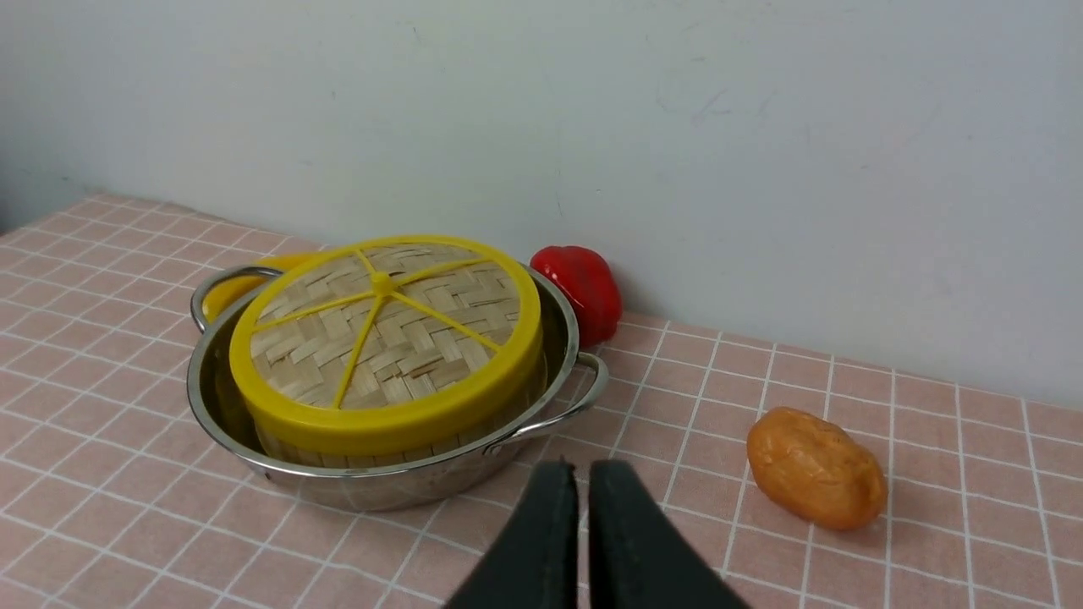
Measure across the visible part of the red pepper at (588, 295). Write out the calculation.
Physical size ≈ 9.3 cm
Edge pixels: (557, 246), (613, 335)
Size in pixels = √((613 - 557)² + (335 - 246)²) = 105 px
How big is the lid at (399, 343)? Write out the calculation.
Physical size ≈ 21.5 cm
Edge pixels: (236, 380), (540, 312)
Size in pixels = √((540 - 236)² + (380 - 312)²) = 312 px
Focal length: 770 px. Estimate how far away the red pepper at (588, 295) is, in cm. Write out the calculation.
Depth = focal length × physical size / size in pixels = 770 × 9.3 / 105 = 68.2 cm
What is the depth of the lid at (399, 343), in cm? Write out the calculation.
Depth = focal length × physical size / size in pixels = 770 × 21.5 / 312 = 53.1 cm
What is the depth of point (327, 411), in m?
0.49
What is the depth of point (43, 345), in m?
0.72
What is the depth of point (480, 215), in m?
0.75
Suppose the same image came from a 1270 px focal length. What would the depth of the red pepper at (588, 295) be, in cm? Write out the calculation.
Depth = focal length × physical size / size in pixels = 1270 × 9.3 / 105 = 112.5 cm
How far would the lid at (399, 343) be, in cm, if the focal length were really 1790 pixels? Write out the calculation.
Depth = focal length × physical size / size in pixels = 1790 × 21.5 / 312 = 123.3 cm
